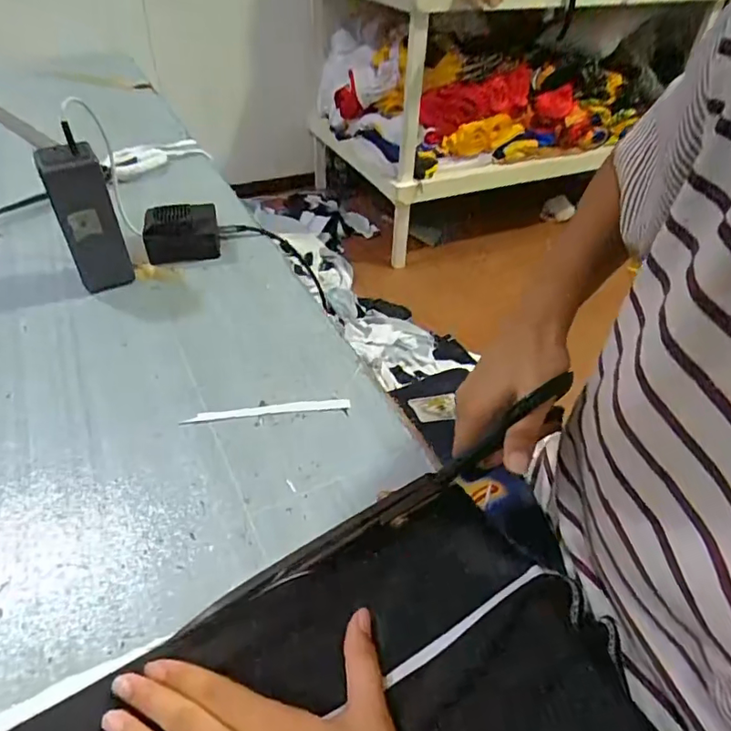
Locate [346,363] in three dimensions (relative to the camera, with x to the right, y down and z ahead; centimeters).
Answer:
(-1.6, -0.2, 47.7)

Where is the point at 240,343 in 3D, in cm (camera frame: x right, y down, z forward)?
(-11.3, -2.0, 49.4)

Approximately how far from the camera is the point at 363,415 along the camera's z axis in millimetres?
435

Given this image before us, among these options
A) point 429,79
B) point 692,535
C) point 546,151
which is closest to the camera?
point 692,535

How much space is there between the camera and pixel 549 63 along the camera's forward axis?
167.9cm

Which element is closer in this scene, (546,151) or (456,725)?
(456,725)

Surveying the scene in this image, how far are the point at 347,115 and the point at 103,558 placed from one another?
165.6 centimetres

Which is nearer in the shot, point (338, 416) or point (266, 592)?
point (266, 592)

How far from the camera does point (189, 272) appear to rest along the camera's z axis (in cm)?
57.5

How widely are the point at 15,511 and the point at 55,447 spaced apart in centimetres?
5.6

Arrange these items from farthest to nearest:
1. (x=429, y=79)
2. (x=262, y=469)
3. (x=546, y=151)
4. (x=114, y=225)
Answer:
(x=546, y=151)
(x=429, y=79)
(x=114, y=225)
(x=262, y=469)

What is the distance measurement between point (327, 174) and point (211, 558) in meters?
2.031

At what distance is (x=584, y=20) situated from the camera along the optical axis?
5.441 feet

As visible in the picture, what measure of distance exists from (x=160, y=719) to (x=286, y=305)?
355 mm

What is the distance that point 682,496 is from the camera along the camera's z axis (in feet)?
0.879

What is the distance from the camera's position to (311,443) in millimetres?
412

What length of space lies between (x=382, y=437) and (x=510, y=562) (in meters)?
0.128

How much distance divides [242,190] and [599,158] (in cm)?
132.9

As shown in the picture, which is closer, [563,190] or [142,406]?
[142,406]

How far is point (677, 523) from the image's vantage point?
0.893 ft

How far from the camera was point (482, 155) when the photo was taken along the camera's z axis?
172.6 cm

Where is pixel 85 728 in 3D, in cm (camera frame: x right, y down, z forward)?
(-14.0, 18.2, 27.3)

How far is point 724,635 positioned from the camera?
255 millimetres
